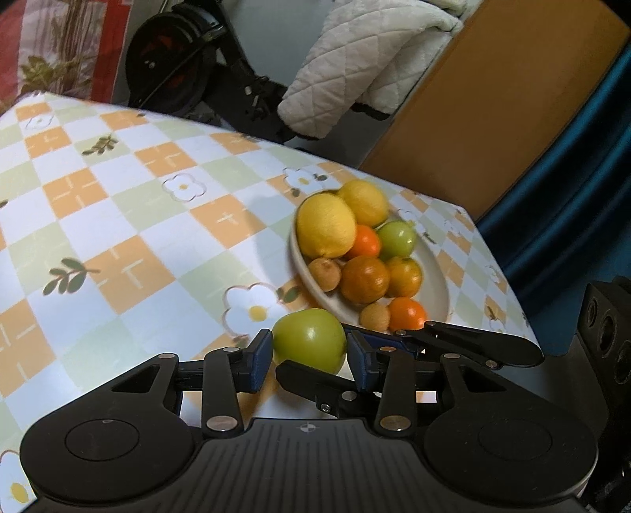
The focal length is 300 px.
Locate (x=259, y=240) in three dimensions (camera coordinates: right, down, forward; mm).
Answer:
(-45, -25, 273)

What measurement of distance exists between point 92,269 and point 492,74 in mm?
707

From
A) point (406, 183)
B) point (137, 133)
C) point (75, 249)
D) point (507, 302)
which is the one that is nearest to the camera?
point (75, 249)

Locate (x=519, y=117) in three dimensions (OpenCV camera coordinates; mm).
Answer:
(454, -322, 450)

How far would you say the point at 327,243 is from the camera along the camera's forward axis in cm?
25.0

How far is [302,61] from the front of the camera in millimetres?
1011

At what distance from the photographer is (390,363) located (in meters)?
0.101

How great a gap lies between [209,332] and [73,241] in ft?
0.448

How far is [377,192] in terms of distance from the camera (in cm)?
31.0

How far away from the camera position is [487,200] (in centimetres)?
60.7

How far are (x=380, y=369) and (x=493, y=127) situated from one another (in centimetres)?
63.1

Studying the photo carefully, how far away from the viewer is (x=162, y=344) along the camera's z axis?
0.177 meters

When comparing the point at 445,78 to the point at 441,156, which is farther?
the point at 441,156

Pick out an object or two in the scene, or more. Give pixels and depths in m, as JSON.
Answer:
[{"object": "round green apple", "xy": [310, 339], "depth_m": 0.159}]

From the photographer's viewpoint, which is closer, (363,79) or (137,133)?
(137,133)

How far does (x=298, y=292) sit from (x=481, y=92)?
56.3cm

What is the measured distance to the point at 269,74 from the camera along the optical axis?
1.084m

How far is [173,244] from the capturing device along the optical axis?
227 millimetres
